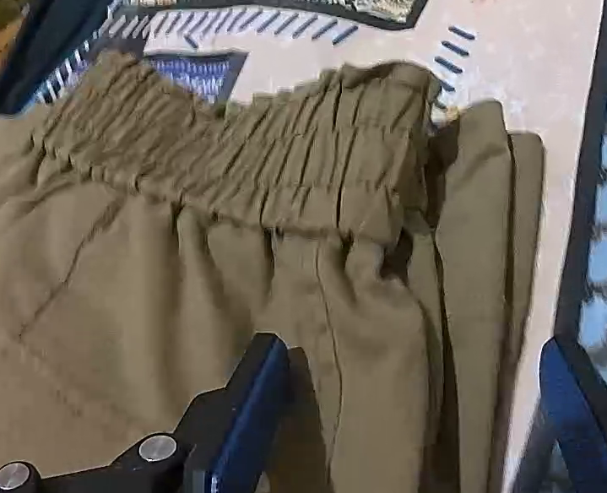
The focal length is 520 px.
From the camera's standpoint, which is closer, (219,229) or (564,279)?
(564,279)

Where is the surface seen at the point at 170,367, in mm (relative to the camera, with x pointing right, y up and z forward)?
(-35, -31, 130)

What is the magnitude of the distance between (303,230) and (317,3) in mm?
150

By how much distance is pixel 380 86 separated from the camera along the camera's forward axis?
14.2 centimetres

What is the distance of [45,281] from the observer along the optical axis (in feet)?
0.499

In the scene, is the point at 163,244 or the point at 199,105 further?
the point at 199,105

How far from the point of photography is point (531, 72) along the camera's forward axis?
0.529 ft

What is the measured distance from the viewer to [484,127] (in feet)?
0.466

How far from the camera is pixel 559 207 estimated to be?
0.128 m

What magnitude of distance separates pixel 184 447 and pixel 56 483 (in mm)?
25

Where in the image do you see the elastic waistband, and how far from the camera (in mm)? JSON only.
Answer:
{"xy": [258, 159], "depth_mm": 155}

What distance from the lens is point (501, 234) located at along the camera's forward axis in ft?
0.412

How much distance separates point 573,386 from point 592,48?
11.9 centimetres

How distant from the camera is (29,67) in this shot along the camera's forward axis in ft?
1.415

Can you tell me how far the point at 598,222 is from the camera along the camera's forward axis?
0.117 meters

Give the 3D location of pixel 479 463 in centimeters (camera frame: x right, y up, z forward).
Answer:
(3.7, -4.9, 10.5)
